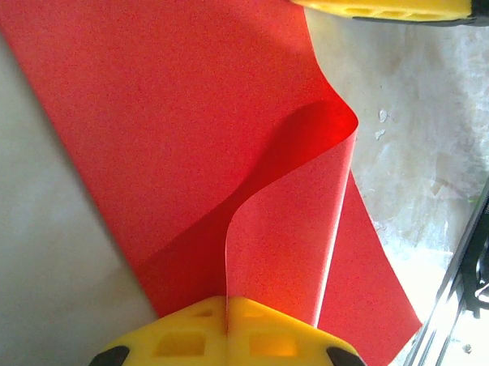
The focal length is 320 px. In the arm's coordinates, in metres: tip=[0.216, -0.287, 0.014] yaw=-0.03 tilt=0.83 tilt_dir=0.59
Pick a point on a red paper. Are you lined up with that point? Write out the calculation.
Red paper: at (194, 111)
Where the gripper would land if it went straight down: (220, 310)
Gap right in the image ≈ -0.012 m
Gap up in the image ≈ 0.058 m
Image right, in the arm's axes = (cos(yaw), sin(yaw)) = (cos(-0.03), sin(-0.03)) = (1.000, -0.030)
Image up, in the arm's axes = (-sin(yaw), cos(yaw)) = (0.030, 1.000)
Move = gap right × image right + gap up × image up = -0.012 × (1.000, -0.030) + 0.058 × (0.030, 1.000) = (-0.010, 0.058) m
Goal = tip + move = (0.216, -0.287) + (-0.010, 0.058) = (0.206, -0.229) m
Distance to move = √((-0.010)² + 0.058²) = 0.059 m
Lined up (within 0.02 m)? 0.059 ≥ 0.02, so no
